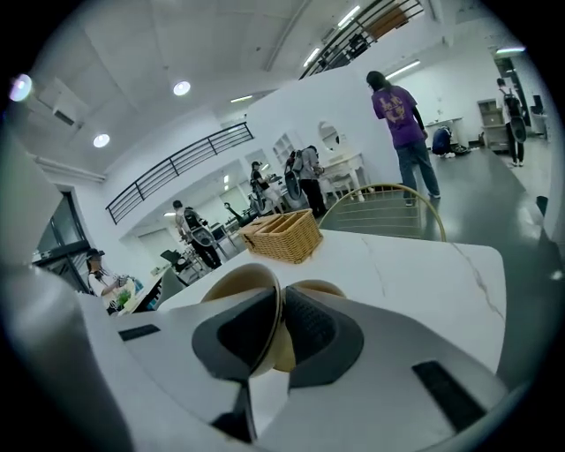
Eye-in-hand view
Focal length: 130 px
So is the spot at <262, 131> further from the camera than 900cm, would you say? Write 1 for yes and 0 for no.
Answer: 0
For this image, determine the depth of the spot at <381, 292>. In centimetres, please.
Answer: 15.3cm.
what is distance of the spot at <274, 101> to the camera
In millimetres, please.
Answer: 2575mm.
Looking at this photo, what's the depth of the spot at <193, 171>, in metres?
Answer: 3.765m.
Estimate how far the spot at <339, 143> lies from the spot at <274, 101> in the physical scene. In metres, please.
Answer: 2.017m.
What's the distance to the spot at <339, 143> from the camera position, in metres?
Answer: 2.127m.
